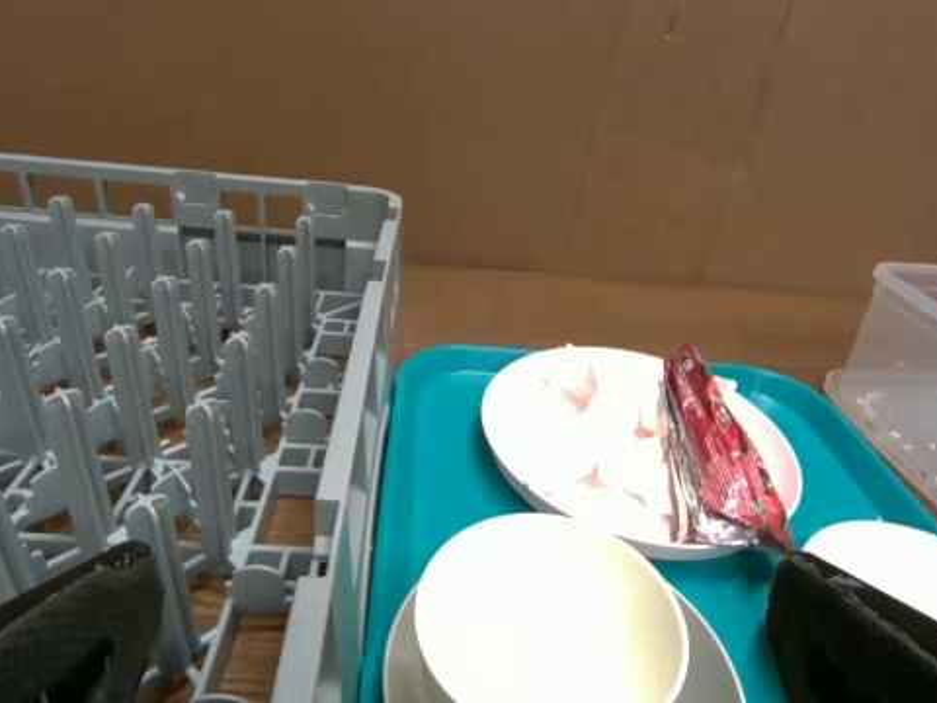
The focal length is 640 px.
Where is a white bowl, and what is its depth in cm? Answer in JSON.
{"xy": [551, 623], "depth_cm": 18.2}
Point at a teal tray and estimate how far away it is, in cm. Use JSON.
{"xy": [448, 491], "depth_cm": 34.6}
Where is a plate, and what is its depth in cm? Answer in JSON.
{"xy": [547, 452], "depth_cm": 37.0}
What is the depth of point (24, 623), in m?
0.067
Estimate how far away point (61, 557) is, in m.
0.263
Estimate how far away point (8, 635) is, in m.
0.065
